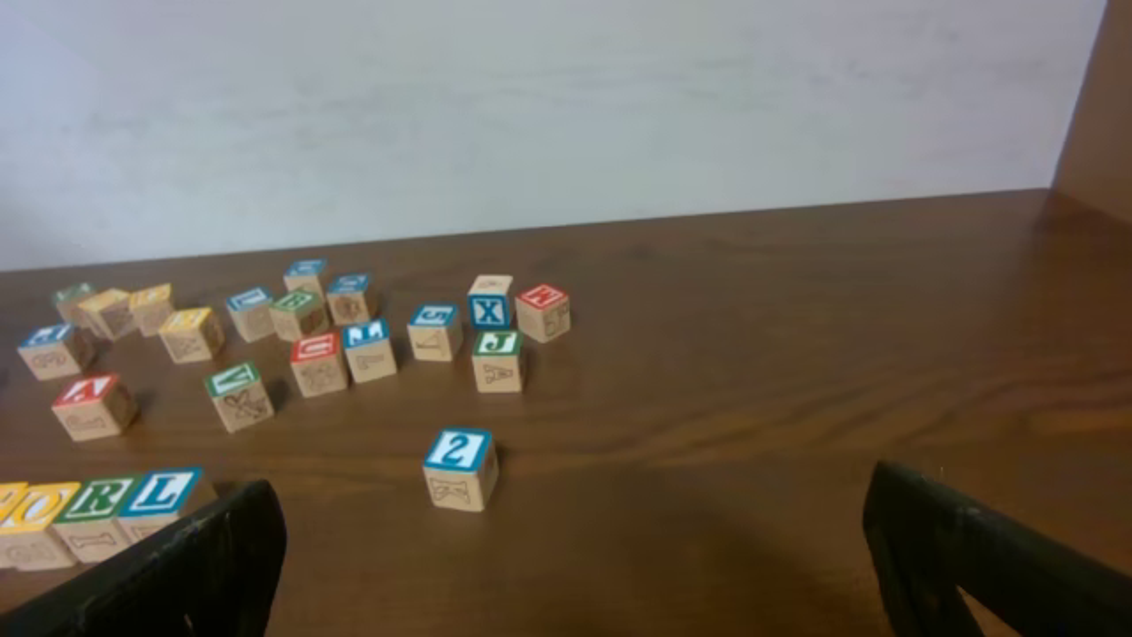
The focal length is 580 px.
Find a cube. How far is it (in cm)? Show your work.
Pixel: (237, 391)
Edge pixels: (228, 371), (250, 423)
Apparent size = √((250 - 228)² + (423 - 371)²) = 56 px
True size ≈ 3.7 cm
Depth = focal length × true size / apparent size = 580 × 3.7 / 56 = 38.3 cm
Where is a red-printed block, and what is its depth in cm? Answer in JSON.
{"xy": [312, 347], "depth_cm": 39.2}
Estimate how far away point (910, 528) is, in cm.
8.3
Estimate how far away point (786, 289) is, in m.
0.473
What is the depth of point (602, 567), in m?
0.269
